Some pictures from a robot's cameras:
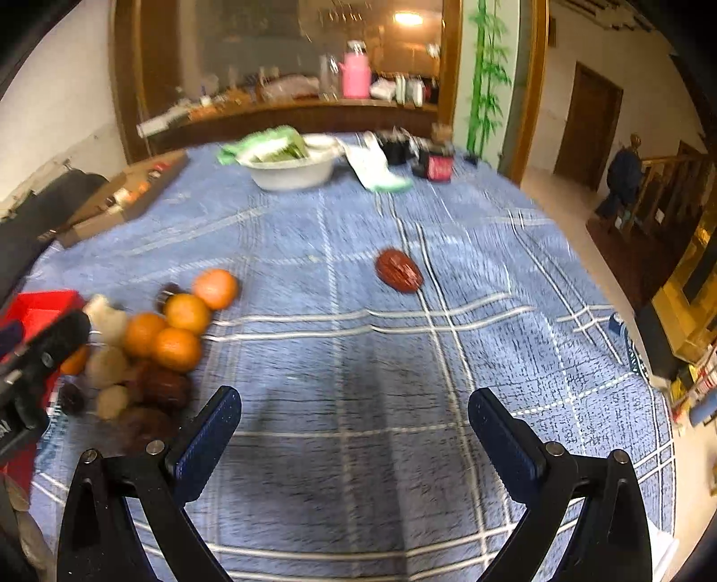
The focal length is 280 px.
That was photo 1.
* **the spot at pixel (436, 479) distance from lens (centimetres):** 12.1
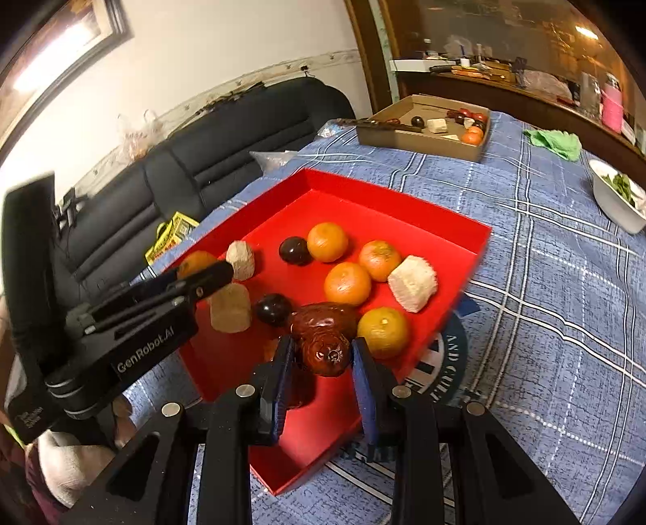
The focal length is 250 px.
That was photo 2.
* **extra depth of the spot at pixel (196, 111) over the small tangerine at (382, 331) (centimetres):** 84.2
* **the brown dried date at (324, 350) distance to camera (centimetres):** 10.7
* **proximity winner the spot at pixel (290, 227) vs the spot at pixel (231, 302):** spot at pixel (231, 302)
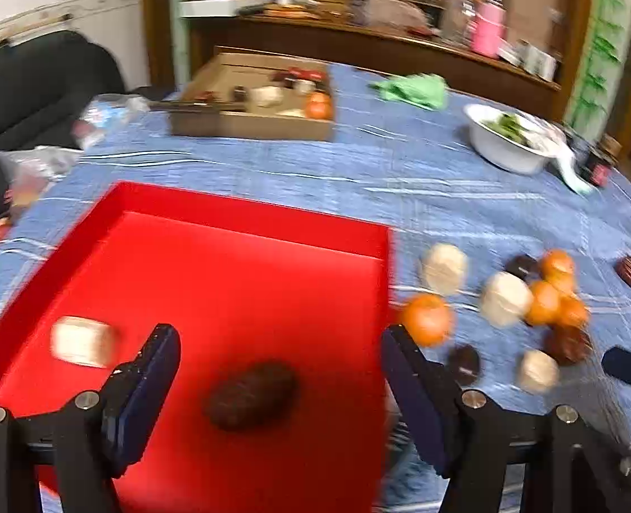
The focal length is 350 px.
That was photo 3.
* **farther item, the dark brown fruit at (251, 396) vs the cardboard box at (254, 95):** cardboard box
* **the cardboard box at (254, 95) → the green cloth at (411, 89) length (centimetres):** 29.0
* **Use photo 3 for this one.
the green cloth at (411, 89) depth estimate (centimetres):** 55.6
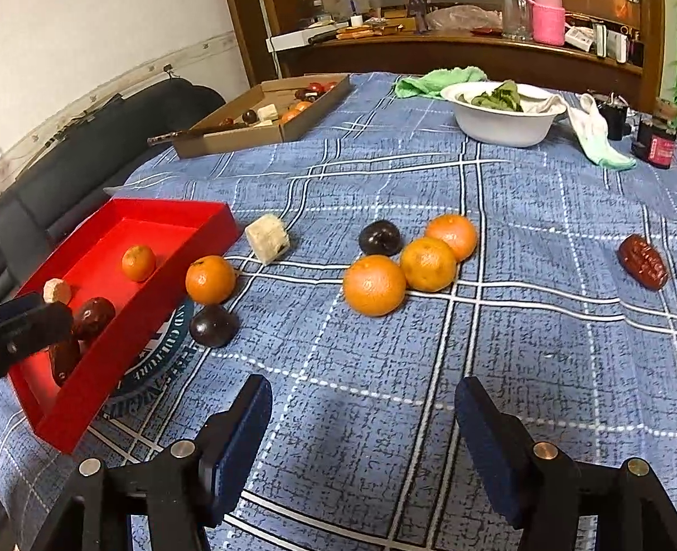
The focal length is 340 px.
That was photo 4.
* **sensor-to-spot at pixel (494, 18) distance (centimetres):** 74.6
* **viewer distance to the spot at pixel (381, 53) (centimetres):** 81.5
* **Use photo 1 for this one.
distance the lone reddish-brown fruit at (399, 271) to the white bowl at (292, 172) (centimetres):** 20.7
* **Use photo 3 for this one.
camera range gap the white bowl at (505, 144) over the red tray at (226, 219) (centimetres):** 11.4
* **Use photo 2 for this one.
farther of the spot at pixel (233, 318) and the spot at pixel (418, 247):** spot at pixel (418, 247)
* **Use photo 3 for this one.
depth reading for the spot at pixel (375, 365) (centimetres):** 20.3
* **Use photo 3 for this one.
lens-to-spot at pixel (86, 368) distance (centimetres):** 17.1
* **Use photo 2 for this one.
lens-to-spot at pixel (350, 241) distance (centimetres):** 23.8
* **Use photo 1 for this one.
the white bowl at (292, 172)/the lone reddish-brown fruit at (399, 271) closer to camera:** lone reddish-brown fruit
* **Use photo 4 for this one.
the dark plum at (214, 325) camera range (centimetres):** 19.7
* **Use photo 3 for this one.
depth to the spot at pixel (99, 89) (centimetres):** 92.8
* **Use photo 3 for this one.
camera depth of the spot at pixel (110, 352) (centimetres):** 17.8
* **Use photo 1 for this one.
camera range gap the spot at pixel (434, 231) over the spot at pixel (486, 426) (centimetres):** 13.9
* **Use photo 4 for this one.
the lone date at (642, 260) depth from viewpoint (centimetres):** 16.3
